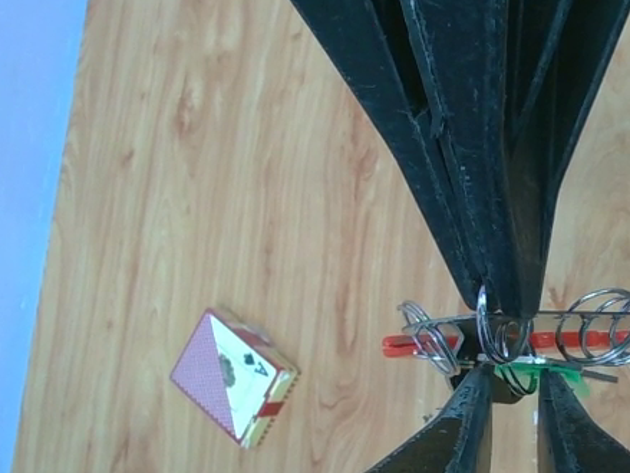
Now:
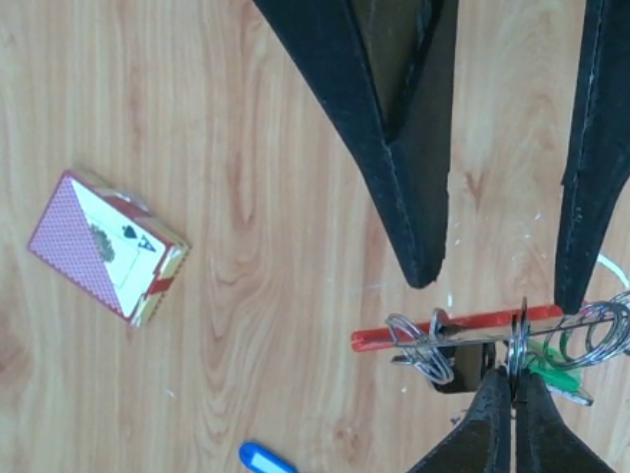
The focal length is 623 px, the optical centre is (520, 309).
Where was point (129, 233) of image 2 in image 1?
[249, 360]
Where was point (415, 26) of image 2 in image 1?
moved
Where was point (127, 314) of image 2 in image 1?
[238, 436]
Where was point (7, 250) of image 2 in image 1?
[157, 383]
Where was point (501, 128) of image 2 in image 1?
[582, 242]
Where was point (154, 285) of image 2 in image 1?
[264, 408]
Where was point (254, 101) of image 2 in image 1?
[363, 239]
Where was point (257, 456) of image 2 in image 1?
out of view
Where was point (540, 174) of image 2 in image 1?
[623, 283]
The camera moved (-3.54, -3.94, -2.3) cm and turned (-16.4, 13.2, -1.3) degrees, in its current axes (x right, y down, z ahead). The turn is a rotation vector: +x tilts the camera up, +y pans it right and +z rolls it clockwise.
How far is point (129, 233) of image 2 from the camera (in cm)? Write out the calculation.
In image 1: (249, 360)
Lens distortion: small
With the camera's turn undone = (249, 360) rotated by (16.4, -13.2, 1.3) degrees = (47, 164)
Parallax in x = 47 − 129 = -82 px
Pixels from centre = 47 − 520 = -473 px
Depth = (focal length × move right − pixels from centre × move ahead) / parallax = (623 × (-3.54) − (-473) × (-2.3)) / (-82) = (-2205.42 − 1087.9) / (-82) = -3293.32 / (-82) = 40.2 cm
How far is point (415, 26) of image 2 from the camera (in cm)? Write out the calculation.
In image 1: it moved, so can't triangulate
Estimated depth ≈ 11.5 cm
